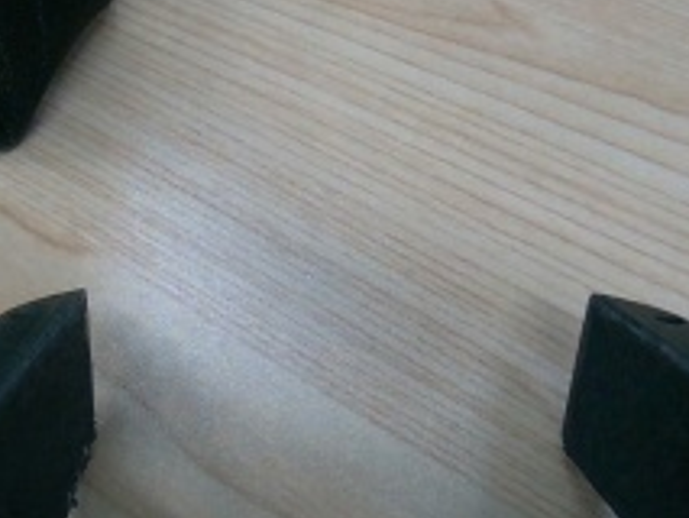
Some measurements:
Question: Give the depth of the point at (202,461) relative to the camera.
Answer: Maybe 9.8 centimeters.

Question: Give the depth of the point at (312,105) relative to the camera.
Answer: Maybe 13.7 centimeters.

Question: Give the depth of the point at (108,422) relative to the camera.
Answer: Maybe 9.9 centimeters.

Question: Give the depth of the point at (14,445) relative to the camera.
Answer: Maybe 6.3 centimeters.

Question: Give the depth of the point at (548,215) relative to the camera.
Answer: Maybe 12.7 centimeters.

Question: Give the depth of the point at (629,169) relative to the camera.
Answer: Maybe 13.5 centimeters.

